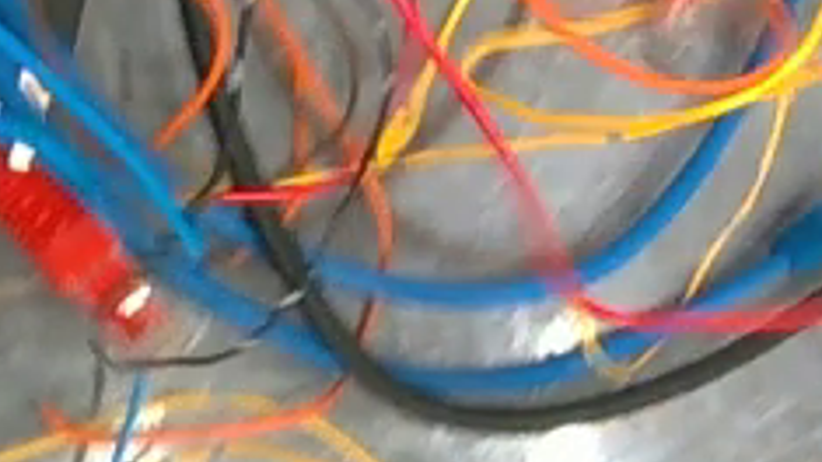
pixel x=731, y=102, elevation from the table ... 0 millimetres
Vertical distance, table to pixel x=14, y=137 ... 17 millimetres
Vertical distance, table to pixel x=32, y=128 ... 18 millimetres
